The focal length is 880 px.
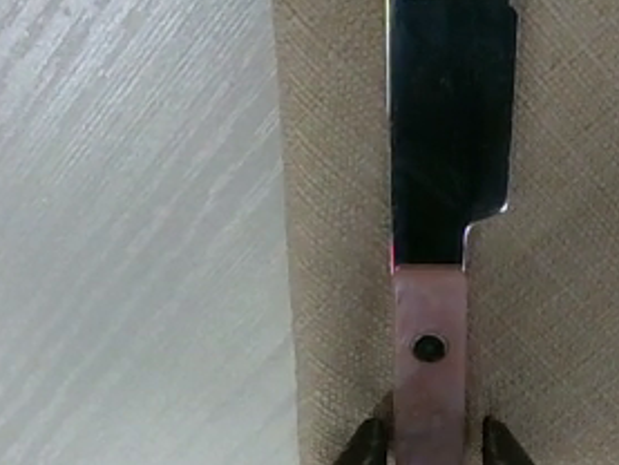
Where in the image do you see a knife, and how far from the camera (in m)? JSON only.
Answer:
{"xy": [450, 81], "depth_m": 0.122}

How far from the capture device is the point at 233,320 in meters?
0.15

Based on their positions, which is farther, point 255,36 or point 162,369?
point 162,369

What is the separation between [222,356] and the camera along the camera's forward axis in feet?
0.49

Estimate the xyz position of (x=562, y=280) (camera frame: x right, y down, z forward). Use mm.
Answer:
(40, 8, 135)

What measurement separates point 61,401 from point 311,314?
0.159 feet

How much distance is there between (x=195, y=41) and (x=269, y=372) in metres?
0.06

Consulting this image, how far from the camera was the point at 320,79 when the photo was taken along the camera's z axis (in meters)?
0.13

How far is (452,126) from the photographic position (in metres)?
0.12

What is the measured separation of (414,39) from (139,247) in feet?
0.18

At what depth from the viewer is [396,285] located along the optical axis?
5.26 inches

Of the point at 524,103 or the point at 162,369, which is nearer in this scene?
the point at 524,103

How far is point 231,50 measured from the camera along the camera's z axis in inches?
5.03

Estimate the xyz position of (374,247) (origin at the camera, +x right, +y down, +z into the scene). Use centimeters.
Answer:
(1.0, 0.2, 13.7)

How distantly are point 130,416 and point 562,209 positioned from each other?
0.08m

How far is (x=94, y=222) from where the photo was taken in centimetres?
14.2

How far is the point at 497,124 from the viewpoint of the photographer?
0.12 metres
